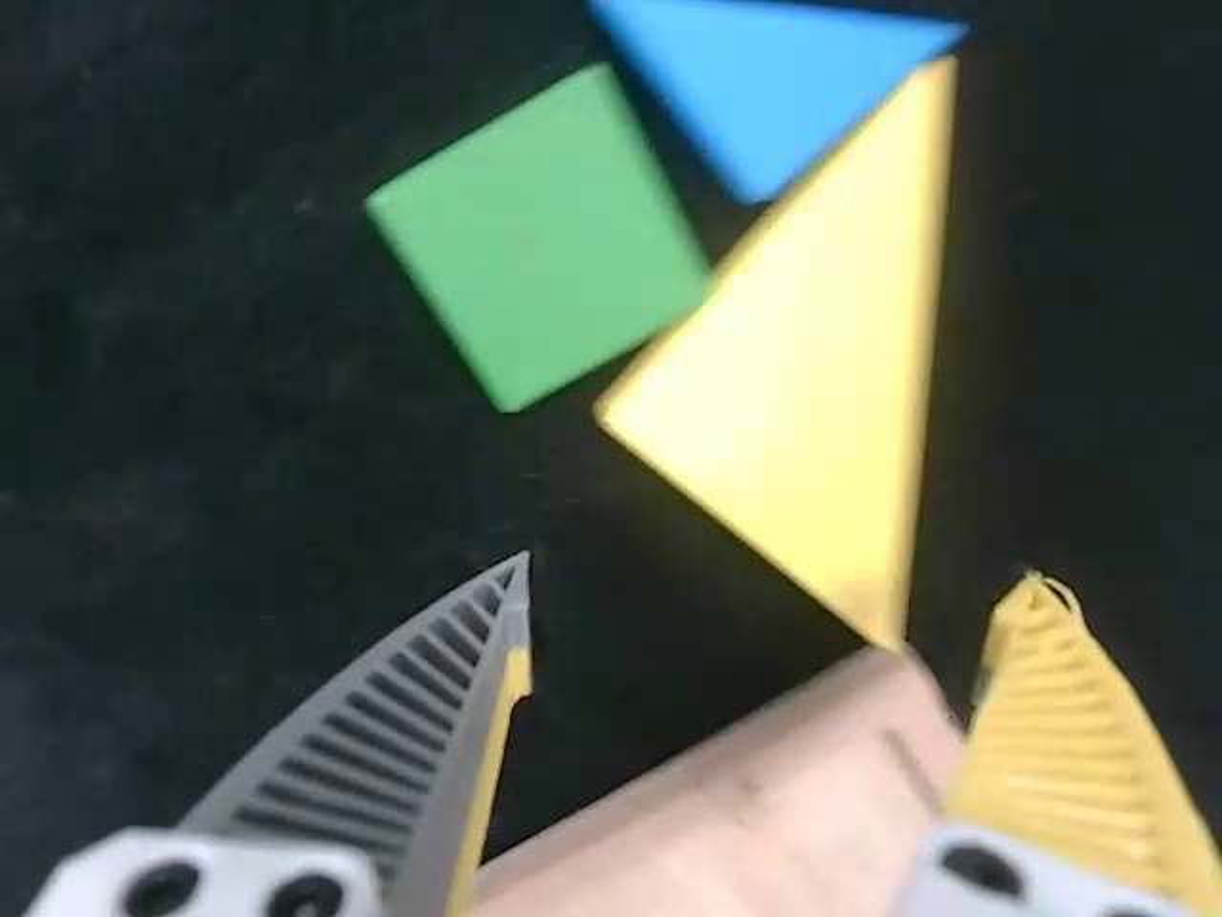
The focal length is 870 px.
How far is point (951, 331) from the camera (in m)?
0.143
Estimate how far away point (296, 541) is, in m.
0.141
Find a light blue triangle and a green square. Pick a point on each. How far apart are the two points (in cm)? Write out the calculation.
Light blue triangle: pixel (762, 77), depth ≈ 12.3 cm
Green square: pixel (539, 234), depth ≈ 12.1 cm
Difference in the image plane ≈ 3.9 cm
Depth difference = 12.3 - 12.1 = 0.2 cm
Total distance = √(difference in the image plane² + depth difference²) = √(3.9² + 0.2²) = 3.9 cm
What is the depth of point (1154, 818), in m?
0.080
